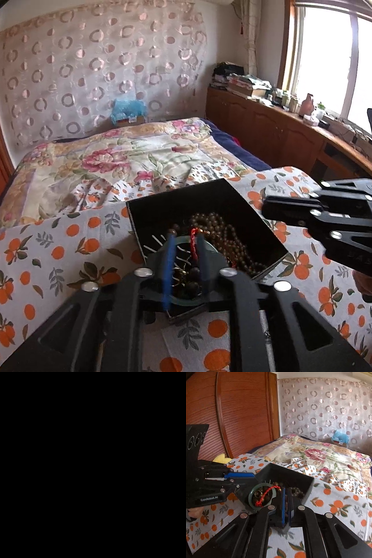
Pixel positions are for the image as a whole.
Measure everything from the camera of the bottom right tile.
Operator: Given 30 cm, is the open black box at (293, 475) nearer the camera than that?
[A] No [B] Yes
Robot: [B]
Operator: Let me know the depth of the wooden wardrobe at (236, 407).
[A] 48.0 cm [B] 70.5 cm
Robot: [B]
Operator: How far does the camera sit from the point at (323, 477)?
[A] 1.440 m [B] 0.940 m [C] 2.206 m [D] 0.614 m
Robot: [D]
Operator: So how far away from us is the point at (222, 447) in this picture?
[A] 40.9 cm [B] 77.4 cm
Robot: [B]
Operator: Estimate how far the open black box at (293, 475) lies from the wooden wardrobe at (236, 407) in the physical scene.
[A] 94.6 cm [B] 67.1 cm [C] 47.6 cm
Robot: [A]
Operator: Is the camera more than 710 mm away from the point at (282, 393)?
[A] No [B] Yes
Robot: [B]
